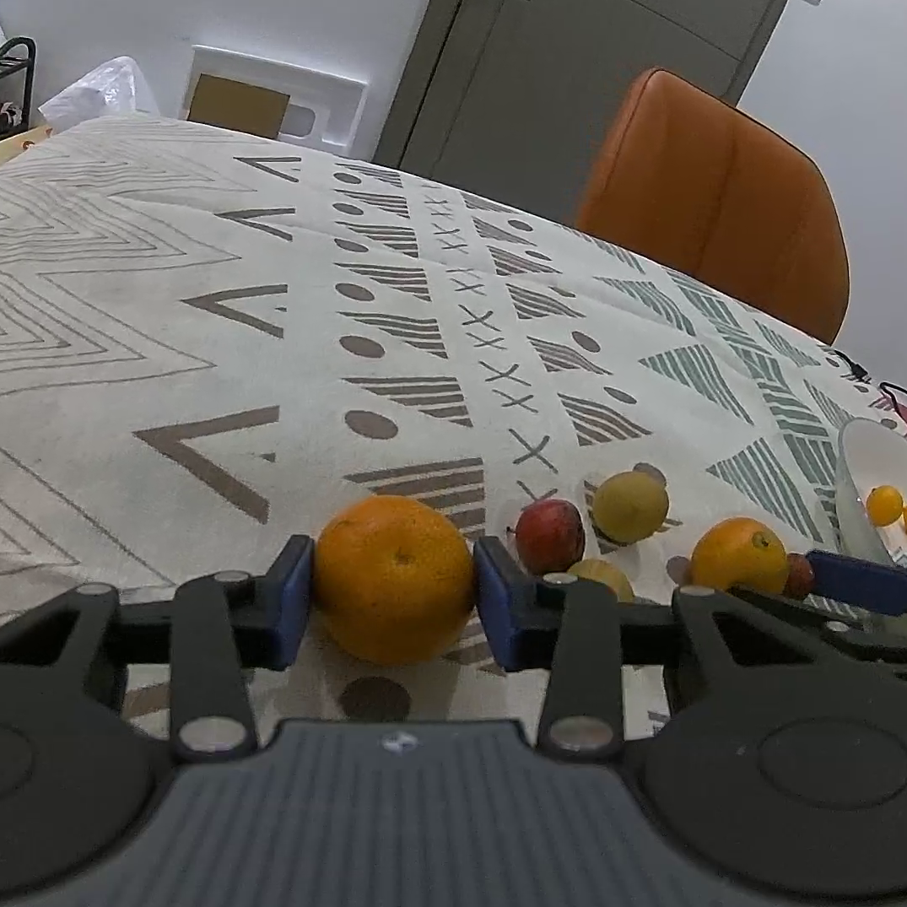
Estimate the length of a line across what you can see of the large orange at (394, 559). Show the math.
Real span ≈ 3.9 cm
Edges: (394, 496), (394, 664)
Span in the image = 664 - 496 = 168 px
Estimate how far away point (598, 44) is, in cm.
137.7
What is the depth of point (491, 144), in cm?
156.2
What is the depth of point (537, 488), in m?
0.22
